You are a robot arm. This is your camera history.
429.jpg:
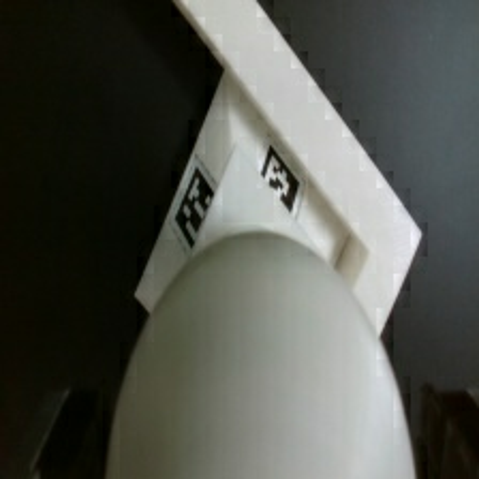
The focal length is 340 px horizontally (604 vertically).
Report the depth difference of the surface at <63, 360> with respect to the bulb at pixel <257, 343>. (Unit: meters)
approximately 0.134 meters
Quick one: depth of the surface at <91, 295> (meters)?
approximately 0.195 meters
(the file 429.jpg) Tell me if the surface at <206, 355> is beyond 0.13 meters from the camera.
nope
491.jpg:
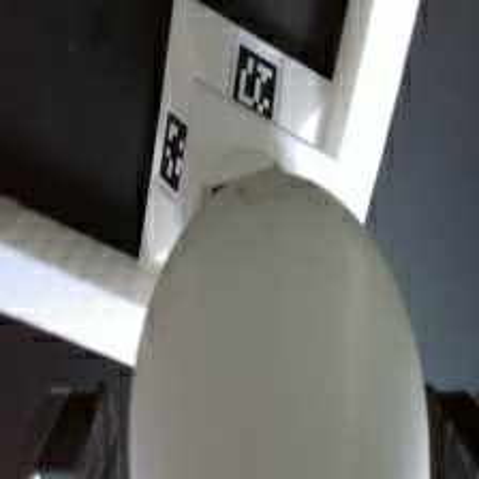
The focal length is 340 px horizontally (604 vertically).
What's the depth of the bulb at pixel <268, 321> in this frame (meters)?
approximately 0.057 meters
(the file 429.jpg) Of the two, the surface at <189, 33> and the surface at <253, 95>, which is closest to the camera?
the surface at <253, 95>
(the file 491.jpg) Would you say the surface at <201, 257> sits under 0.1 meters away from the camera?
yep
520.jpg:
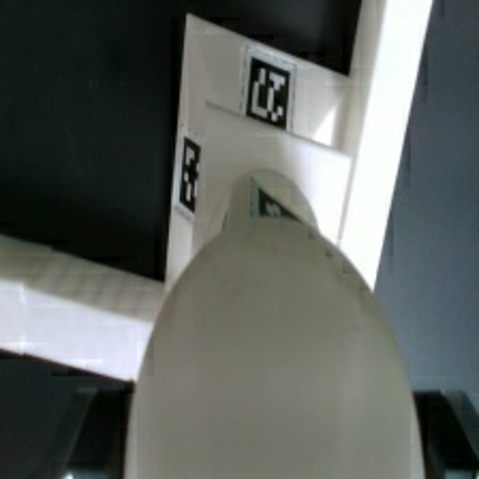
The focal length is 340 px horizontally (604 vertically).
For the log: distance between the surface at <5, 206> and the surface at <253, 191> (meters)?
approximately 0.158 meters
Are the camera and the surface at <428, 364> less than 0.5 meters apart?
yep
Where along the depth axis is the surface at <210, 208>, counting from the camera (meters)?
approximately 0.131 meters
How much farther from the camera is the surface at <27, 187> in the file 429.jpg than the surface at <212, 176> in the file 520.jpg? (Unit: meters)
0.058 meters
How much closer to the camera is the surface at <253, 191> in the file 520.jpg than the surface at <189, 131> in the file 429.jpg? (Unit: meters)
0.083 meters
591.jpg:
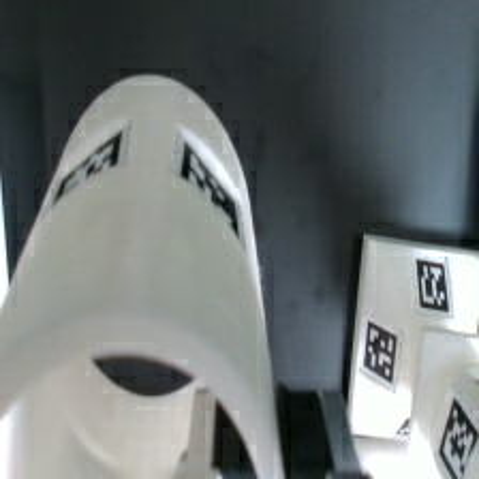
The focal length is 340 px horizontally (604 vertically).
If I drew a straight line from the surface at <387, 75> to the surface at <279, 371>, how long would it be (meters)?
approximately 0.145 meters
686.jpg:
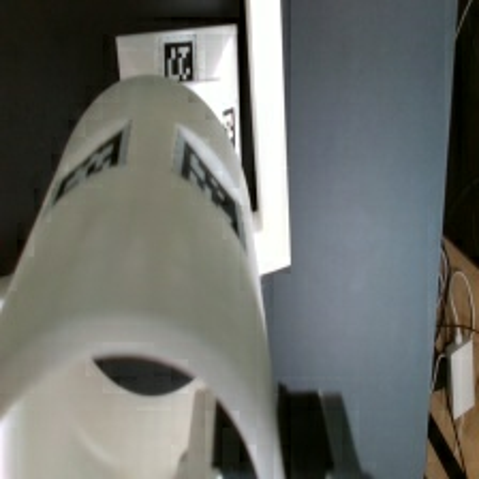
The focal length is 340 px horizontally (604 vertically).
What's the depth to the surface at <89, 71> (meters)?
approximately 0.248 meters
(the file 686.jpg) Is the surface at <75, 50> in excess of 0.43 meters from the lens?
nope
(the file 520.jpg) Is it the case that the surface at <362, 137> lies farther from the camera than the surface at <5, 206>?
nope
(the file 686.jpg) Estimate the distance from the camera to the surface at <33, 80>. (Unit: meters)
approximately 0.244 meters
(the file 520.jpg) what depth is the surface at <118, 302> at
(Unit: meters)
approximately 0.178 meters
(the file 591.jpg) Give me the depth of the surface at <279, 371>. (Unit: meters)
approximately 0.264 meters
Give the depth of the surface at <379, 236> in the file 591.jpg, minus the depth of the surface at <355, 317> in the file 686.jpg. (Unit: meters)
-0.064 meters
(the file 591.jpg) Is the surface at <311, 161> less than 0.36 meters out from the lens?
yep
